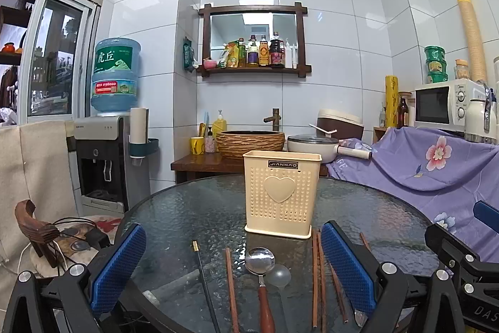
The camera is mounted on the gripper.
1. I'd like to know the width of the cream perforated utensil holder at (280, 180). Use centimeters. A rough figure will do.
About 13 cm.
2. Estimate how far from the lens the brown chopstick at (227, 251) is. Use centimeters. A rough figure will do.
About 35 cm.
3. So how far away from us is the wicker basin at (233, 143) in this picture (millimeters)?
About 1081 mm.
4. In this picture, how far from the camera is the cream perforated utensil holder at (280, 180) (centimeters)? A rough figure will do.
About 38 cm.
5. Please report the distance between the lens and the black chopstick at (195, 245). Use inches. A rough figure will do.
About 14 in.
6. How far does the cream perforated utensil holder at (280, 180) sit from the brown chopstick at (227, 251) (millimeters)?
About 154 mm.
